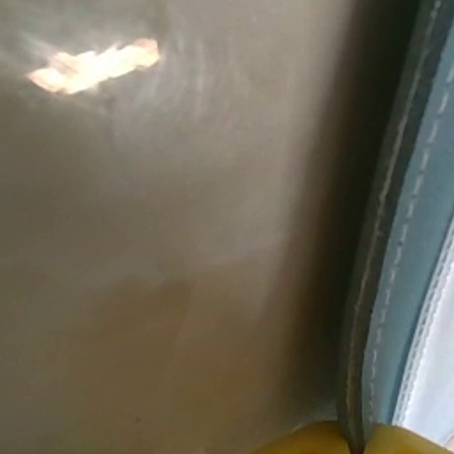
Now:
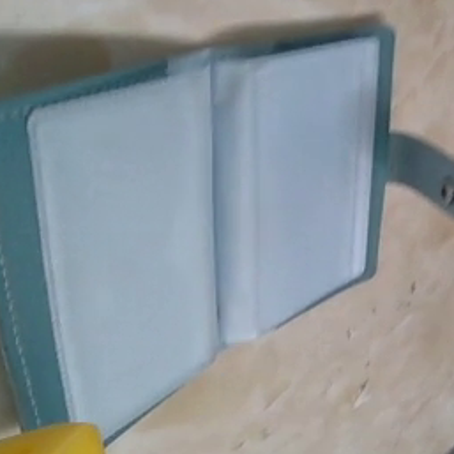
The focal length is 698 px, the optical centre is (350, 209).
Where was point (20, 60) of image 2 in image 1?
out of view
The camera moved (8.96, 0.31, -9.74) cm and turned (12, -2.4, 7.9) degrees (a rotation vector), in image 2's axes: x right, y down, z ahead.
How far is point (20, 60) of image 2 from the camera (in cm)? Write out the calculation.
In image 1: out of view, so can't triangulate
Depth ≈ 15.9 cm
